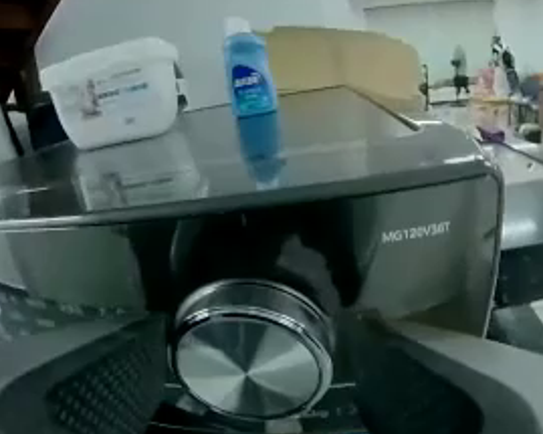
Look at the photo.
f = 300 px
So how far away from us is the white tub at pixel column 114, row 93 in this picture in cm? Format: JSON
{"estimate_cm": 29.0}

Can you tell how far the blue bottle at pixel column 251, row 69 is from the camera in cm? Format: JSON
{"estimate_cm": 30.9}

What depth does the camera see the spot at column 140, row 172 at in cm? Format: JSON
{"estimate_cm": 13.7}

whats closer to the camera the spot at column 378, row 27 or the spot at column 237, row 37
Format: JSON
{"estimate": "spot at column 237, row 37"}

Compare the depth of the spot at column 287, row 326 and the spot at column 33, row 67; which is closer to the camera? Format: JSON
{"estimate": "spot at column 287, row 326"}

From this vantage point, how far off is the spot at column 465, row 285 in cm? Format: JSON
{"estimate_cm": 11.0}

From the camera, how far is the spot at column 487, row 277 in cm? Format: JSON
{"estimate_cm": 10.8}

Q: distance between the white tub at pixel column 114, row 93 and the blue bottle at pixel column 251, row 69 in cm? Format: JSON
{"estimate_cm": 15.5}

